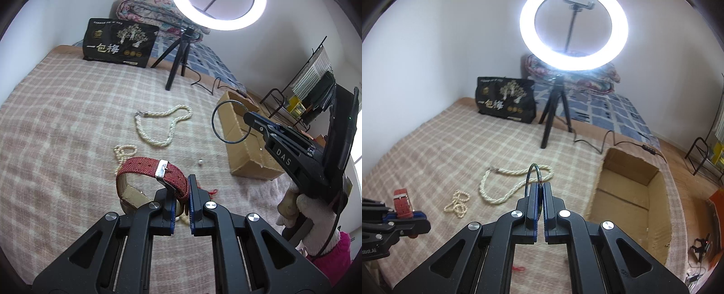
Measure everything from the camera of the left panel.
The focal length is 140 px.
Seen from the camera, which is farther off, the plaid blanket near 67,117 or the spot at pixel 169,168?
the plaid blanket near 67,117
Judging from the image, how far is the spot at pixel 220,200 from the plaid blanket near 67,117?
about 33.1 cm
Find the distance between the single pearl earring near 201,161 and the camera.
about 26.8 cm
In this image, which is closer: the spot at pixel 159,195 or the spot at pixel 277,94?
the spot at pixel 159,195
In this image, which is closer: the red watch strap near 153,168 or the spot at pixel 128,99?
the red watch strap near 153,168
What's the distance to the spot at pixel 220,200 from the camera position?
about 23.9 cm
